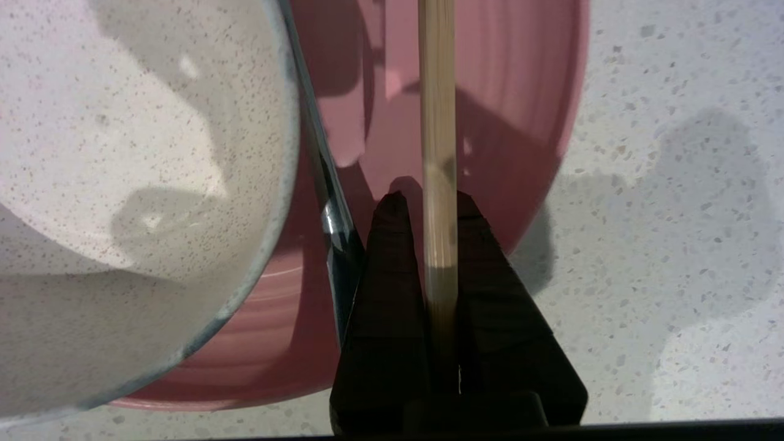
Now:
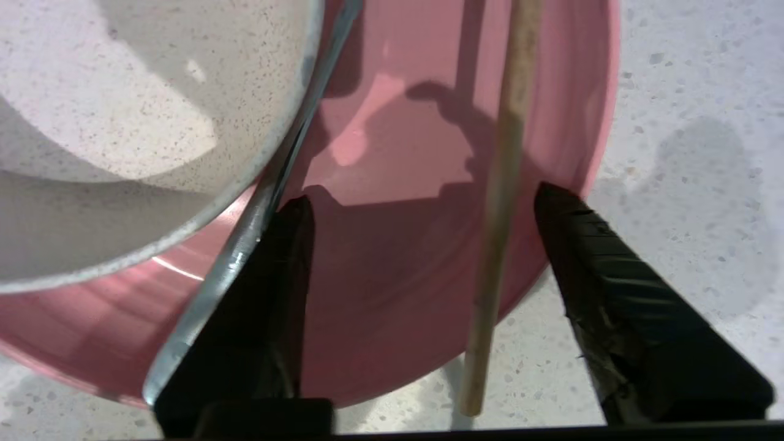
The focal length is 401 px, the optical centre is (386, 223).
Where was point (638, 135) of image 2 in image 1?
[630, 111]
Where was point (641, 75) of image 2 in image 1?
[632, 48]
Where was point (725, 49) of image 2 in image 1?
[719, 20]
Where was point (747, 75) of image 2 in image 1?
[743, 48]
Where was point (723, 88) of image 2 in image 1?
[718, 61]
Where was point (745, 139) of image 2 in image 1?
[742, 115]
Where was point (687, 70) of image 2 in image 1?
[680, 43]
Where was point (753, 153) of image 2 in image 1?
[749, 129]
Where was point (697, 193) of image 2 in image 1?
[693, 172]
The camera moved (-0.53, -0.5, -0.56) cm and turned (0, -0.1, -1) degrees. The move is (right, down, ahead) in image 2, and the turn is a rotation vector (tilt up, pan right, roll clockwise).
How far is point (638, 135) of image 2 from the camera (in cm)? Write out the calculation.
Same point in image 1: (630, 111)
Lens distortion: small
Without the rotation = (630, 111) rotated by (0, 0.1, 1) degrees = (633, 115)
Shift in y = 115 - 135 = -20 px
Pixels from centre = 115 - 223 = -108 px
Depth = (focal length · move down - pixels from centre · move ahead) / shift = (401 · (-0.5) - (-108) · (-0.56)) / (-20) = (-200.5 - 60.48) / (-20) = -260.98 / (-20) = 13.0 cm
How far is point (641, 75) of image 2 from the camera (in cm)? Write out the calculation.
Same point in image 1: (632, 48)
Lens distortion: small
Without the rotation = (632, 48) rotated by (0, 0.1, 1) degrees = (636, 52)
Shift in y = 52 - 75 = -23 px
Pixels from centre = 52 - 223 = -171 px
Depth = (focal length · move down - pixels from centre · move ahead) / shift = (401 · (-0.5) - (-171) · (-0.56)) / (-23) = (-200.5 - 95.76) / (-23) = -296.26 / (-23) = 12.9 cm
